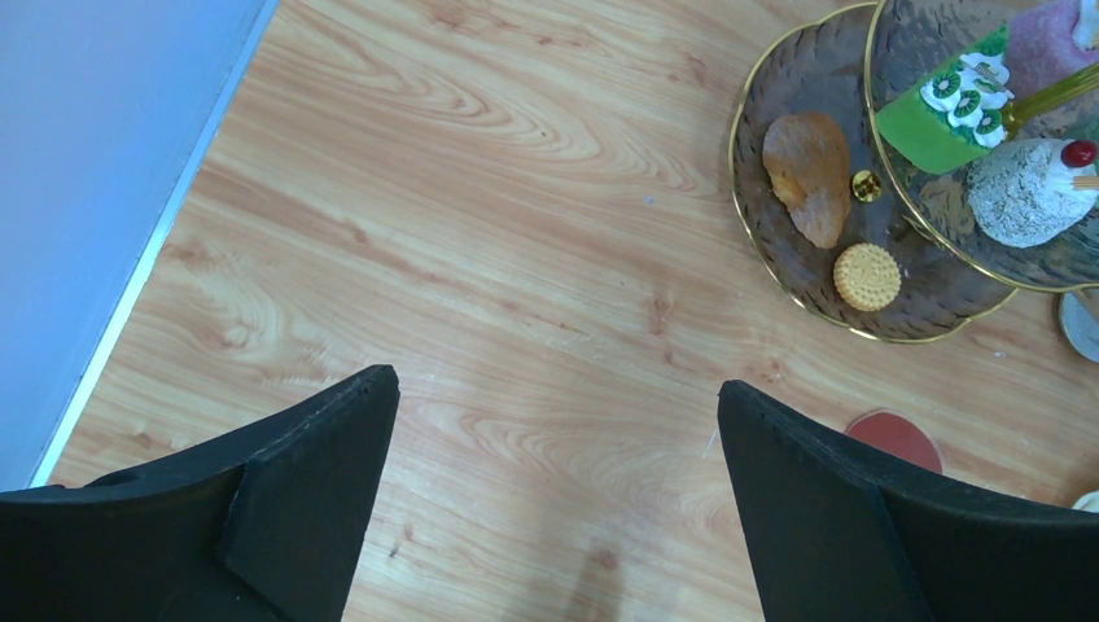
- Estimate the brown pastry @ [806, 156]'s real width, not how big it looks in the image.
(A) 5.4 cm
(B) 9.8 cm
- (A) 5.4 cm
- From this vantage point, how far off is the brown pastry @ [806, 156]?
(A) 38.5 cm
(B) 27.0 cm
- (A) 38.5 cm
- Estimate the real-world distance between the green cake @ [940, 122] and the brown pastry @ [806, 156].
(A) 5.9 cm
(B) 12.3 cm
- (B) 12.3 cm
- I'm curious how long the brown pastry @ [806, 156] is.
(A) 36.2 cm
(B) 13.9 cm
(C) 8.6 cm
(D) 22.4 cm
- (C) 8.6 cm
